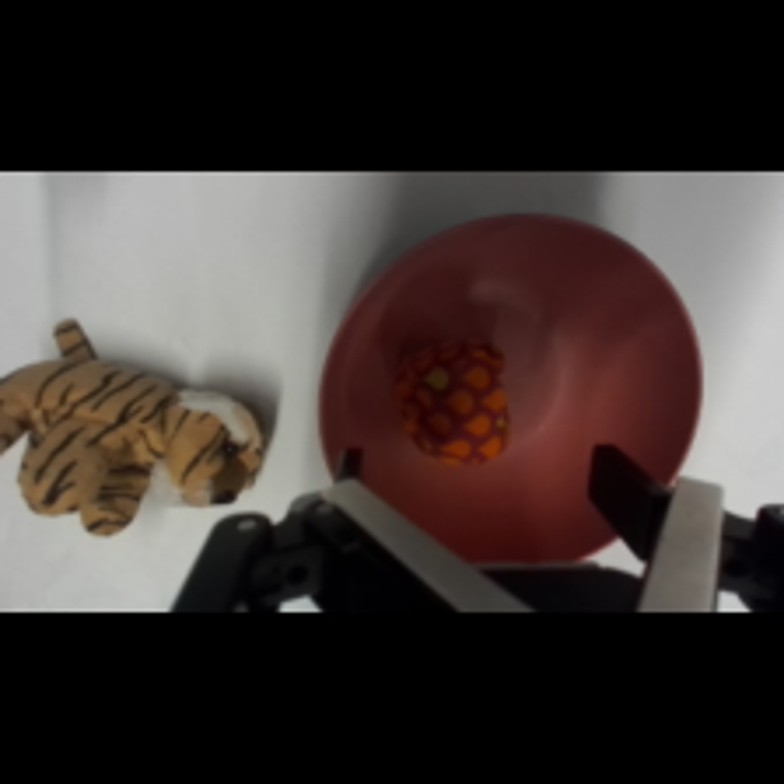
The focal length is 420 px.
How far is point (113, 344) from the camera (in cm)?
23.7
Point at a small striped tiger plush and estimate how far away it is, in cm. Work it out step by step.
Pixel: (99, 432)
Edges: (84, 520), (153, 378)
Size in the image = sqrt((153 - 84)^2 + (520 - 378)^2) = 158 px
True size: about 7.8 cm
Distance = focal length * true size / size in the image = 420 * 7.8 / 158 = 20.7 cm
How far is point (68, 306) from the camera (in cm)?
23.1
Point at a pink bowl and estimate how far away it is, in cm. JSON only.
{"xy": [600, 348], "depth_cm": 22.2}
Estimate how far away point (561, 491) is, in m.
0.236
